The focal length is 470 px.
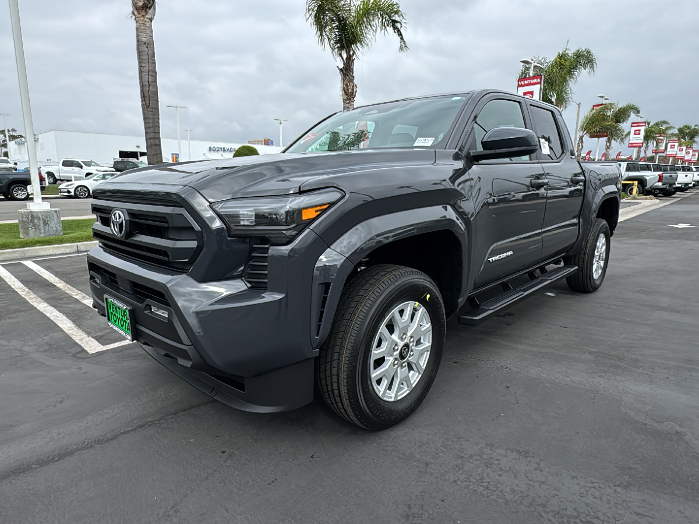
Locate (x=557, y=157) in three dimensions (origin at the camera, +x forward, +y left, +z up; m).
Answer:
(4.34, -1.89, 0.95)

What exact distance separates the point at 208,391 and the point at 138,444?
53 cm

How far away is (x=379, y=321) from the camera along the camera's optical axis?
7.59ft

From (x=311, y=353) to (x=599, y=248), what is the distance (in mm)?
4480

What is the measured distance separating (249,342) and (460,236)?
142cm

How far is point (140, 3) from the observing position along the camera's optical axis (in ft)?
27.7

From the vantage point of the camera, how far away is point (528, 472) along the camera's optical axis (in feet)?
7.28

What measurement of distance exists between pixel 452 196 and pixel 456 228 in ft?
0.62

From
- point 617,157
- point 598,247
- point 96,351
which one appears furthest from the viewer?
point 617,157

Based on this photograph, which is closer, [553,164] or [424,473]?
[424,473]

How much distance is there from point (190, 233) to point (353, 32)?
35.9ft

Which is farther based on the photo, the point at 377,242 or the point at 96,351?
the point at 96,351

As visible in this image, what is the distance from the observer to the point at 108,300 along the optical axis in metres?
2.53

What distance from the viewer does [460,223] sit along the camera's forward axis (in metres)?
2.75

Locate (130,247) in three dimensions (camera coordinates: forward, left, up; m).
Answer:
(2.42, 1.15, 0.08)

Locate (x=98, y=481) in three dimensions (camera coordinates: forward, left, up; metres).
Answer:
(2.11, 1.14, -1.00)

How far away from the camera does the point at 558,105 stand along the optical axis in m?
20.9

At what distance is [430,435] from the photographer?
98.9 inches

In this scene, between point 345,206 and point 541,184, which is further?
point 541,184

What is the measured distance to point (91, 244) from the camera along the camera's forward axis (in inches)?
303

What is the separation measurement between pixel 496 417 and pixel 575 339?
164 cm

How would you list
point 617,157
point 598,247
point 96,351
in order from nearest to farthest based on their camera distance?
point 96,351, point 598,247, point 617,157

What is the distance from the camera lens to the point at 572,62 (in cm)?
2027
